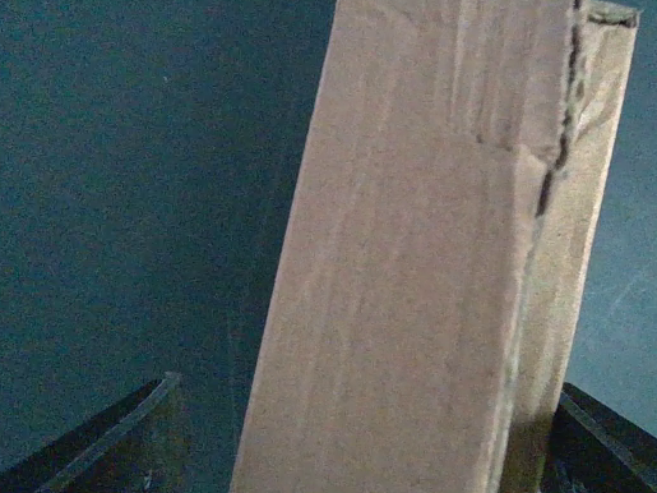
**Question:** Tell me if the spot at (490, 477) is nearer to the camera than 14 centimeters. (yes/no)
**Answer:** yes

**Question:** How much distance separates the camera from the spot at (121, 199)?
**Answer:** 19.7 centimeters

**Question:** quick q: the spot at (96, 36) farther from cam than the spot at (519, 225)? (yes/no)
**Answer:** yes

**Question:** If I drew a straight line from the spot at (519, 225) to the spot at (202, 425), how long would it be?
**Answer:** 16.0 centimeters

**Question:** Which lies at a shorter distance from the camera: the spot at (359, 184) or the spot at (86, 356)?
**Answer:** the spot at (359, 184)

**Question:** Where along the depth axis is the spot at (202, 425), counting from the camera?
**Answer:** 18.9 centimeters

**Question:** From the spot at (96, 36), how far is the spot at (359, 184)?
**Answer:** 17.6 centimeters

